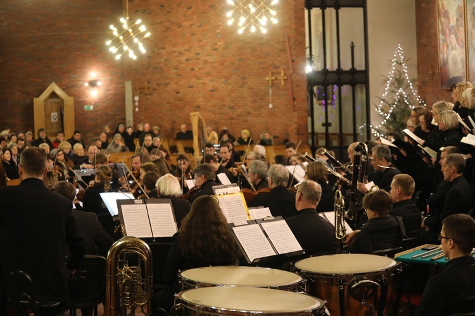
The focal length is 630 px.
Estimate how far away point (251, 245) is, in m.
4.699
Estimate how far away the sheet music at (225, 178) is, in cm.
913.3
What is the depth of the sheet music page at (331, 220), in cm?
591.4
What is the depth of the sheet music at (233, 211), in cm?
587.1
